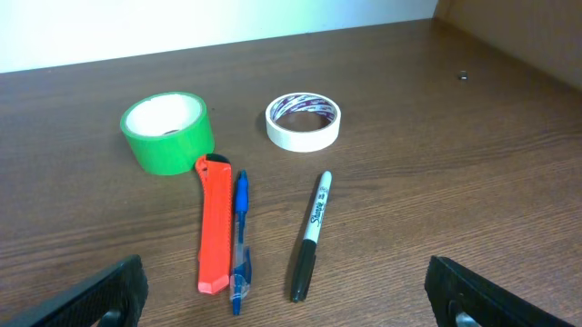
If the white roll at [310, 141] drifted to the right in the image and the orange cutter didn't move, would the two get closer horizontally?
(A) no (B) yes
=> A
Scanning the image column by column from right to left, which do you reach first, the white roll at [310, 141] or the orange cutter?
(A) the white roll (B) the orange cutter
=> A
